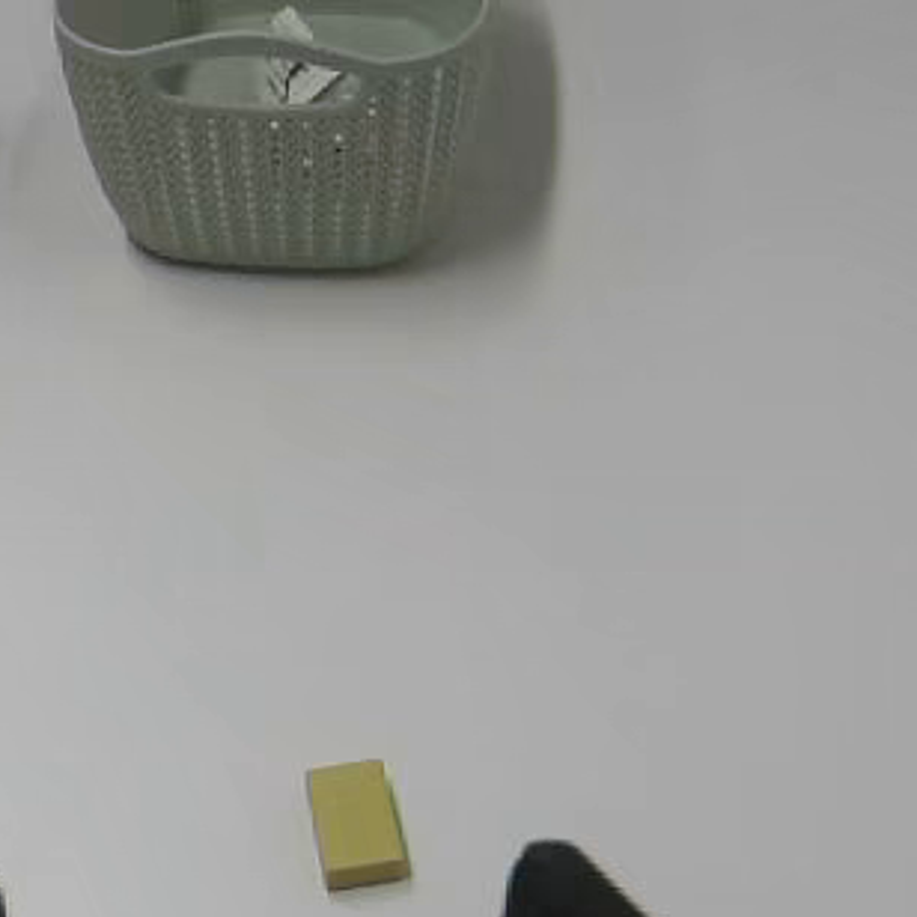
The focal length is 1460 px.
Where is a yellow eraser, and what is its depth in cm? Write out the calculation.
Pixel: (355, 805)
Endpoints: (346, 766), (369, 883)
Span in pixels = sqrt((369 - 346)^2 + (883 - 766)^2) = 119 px
Physical span: about 3.1 cm
Distance from the camera = focal length * physical span / span in pixels = 1460 * 3.1 / 119 = 38.0 cm
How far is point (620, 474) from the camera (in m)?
0.46
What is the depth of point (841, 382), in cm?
47.9
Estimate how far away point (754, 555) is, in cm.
43.6
